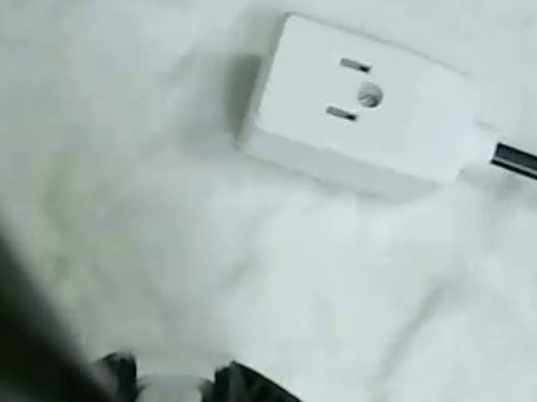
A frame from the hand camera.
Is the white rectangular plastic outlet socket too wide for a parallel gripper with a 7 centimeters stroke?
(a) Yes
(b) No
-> b
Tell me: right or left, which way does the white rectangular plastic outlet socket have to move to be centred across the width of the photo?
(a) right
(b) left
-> b
